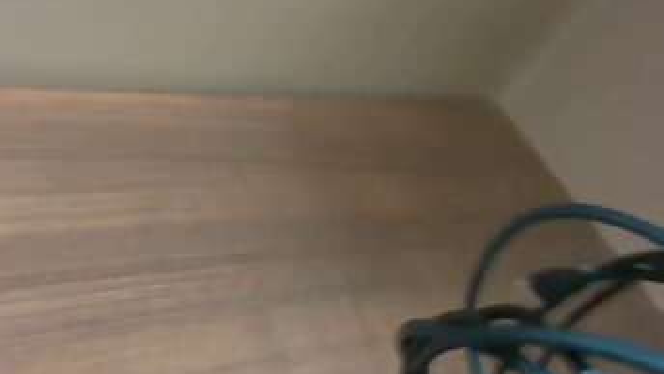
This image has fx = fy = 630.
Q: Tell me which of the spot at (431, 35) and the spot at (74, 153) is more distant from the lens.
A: The spot at (431, 35)
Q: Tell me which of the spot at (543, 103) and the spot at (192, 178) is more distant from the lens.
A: The spot at (543, 103)
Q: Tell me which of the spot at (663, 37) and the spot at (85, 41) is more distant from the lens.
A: The spot at (663, 37)
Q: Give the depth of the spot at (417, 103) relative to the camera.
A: About 922 mm
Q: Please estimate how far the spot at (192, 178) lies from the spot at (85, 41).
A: About 173 mm
